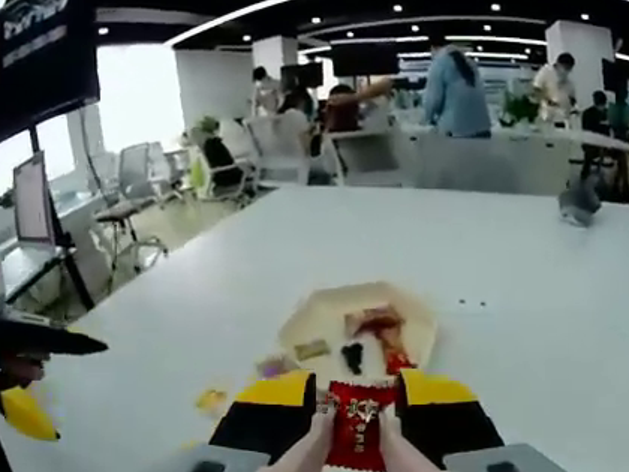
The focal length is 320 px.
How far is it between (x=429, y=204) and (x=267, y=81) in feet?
12.879

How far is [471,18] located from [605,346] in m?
6.152

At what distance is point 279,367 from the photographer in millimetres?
374

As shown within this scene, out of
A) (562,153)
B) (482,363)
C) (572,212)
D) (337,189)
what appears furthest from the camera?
(562,153)

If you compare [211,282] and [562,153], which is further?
[562,153]

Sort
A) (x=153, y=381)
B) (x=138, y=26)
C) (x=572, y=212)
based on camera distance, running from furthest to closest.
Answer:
(x=138, y=26)
(x=572, y=212)
(x=153, y=381)

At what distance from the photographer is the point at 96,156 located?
3346 mm

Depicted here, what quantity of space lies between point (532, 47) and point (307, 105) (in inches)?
228.21

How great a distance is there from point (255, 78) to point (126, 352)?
4354mm

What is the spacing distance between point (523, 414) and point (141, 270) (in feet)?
8.942

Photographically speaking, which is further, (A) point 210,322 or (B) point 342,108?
(B) point 342,108

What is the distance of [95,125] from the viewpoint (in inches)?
146.71

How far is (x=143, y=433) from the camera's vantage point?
0.963 feet

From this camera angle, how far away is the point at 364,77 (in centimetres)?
260.3

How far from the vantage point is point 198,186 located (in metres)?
3.918

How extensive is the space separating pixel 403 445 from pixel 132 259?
3.051 meters

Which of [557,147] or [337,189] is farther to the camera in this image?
[557,147]

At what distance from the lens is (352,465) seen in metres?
0.098

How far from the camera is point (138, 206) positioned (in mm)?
2376

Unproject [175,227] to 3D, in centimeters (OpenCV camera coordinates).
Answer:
(-153.9, -8.7, 327.4)

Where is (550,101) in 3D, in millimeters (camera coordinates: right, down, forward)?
(2418, -1417, 2406)

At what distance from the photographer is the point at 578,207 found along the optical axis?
586 millimetres

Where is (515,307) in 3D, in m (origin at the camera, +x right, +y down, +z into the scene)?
(0.306, 0.116, 0.409)
